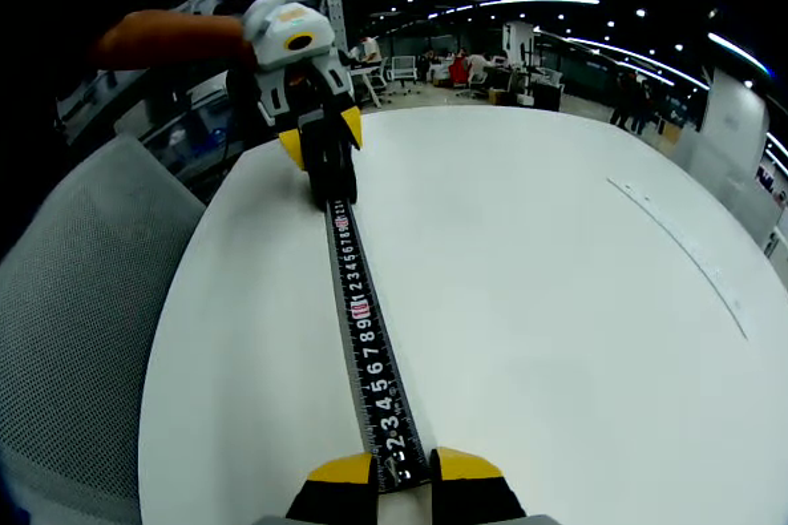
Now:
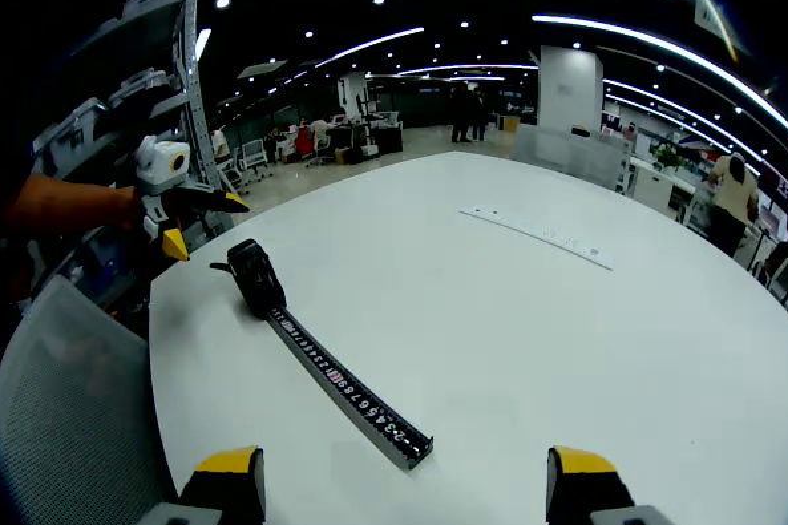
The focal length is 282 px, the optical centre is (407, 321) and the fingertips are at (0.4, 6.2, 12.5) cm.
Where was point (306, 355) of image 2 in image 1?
[340, 267]
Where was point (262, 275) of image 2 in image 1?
[330, 154]
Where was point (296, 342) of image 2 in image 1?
[339, 246]
